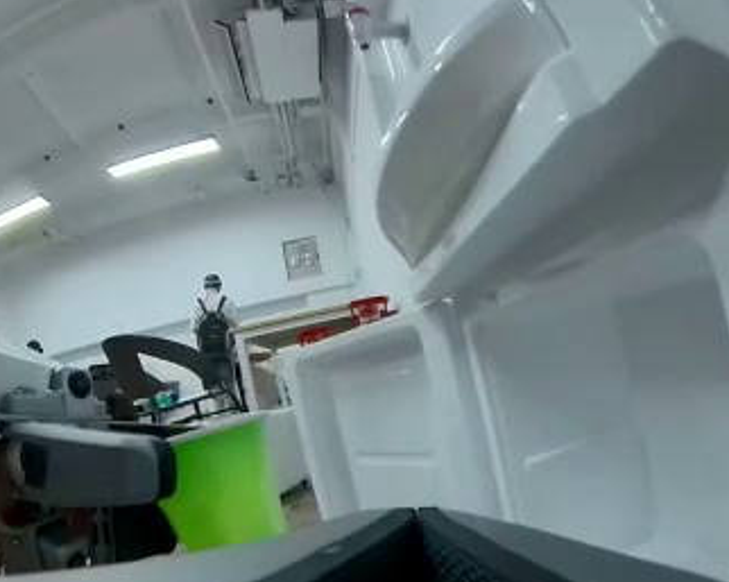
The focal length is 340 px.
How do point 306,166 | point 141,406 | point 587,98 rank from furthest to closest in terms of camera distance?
1. point 306,166
2. point 141,406
3. point 587,98

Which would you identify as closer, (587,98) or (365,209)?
(587,98)

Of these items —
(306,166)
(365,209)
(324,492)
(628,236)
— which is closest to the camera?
(628,236)

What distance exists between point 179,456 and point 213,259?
4781 millimetres

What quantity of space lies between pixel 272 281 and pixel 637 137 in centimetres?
456.8

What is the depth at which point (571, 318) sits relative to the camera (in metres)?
0.292

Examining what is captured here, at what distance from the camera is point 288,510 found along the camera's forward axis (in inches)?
32.99

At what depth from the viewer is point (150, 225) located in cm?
453.1

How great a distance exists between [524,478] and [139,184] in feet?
17.058

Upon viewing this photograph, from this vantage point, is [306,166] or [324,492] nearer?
[324,492]

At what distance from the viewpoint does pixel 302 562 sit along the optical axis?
66 mm

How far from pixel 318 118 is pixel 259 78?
1.095 m

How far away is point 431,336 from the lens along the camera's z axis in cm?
32.7

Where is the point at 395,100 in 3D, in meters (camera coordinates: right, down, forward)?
(0.027, -0.201, 0.344)

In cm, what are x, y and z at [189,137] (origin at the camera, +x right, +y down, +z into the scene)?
(-202.4, -177.3, 371.6)

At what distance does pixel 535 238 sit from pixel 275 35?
9.905 ft

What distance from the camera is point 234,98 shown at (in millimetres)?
3253

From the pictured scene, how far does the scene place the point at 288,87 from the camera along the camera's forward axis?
289.6cm

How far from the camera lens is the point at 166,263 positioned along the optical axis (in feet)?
14.609

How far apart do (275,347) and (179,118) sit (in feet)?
9.583

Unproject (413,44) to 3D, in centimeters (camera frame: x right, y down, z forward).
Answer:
(3.7, -22.8, 28.4)

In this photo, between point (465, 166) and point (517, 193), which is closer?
point (517, 193)

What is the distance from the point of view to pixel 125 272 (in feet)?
14.515
